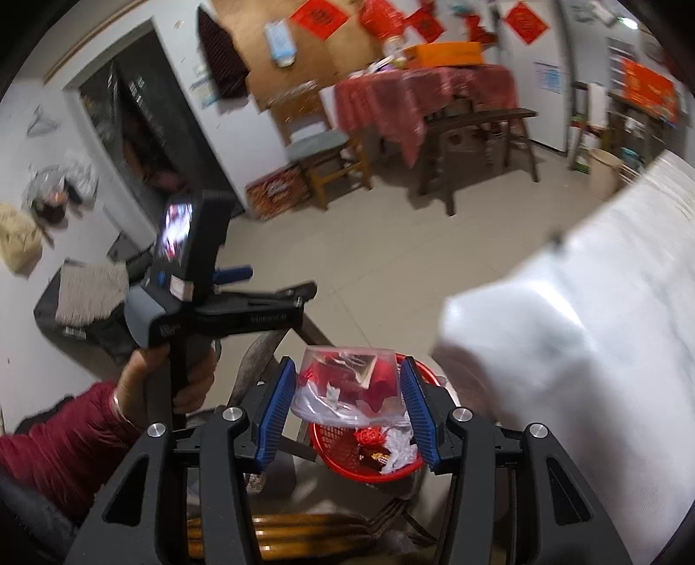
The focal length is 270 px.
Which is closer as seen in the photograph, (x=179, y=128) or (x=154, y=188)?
(x=179, y=128)

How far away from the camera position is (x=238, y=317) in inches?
6.90

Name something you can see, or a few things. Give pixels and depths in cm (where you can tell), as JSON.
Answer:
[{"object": "clear plastic cup", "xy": [348, 382]}, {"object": "basket", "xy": [348, 456], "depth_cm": 39.6}]

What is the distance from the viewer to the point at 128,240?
4.847 feet

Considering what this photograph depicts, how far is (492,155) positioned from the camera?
64.82 inches

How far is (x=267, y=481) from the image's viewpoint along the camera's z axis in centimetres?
57.3

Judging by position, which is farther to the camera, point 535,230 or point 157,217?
point 157,217

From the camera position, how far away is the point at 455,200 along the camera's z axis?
1370 millimetres

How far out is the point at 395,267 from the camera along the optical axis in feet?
3.782

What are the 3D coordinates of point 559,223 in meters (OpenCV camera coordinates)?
(1.096, -0.373, 1.043)

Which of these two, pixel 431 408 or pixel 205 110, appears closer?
pixel 431 408

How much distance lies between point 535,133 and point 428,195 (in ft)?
4.758

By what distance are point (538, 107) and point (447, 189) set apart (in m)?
1.487

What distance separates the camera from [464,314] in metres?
0.130

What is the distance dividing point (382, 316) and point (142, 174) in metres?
2.674

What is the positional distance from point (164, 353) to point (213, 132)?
1.822 metres

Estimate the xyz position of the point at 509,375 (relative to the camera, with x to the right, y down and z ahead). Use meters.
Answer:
(0.074, 0.037, 0.104)

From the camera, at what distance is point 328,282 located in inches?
47.58
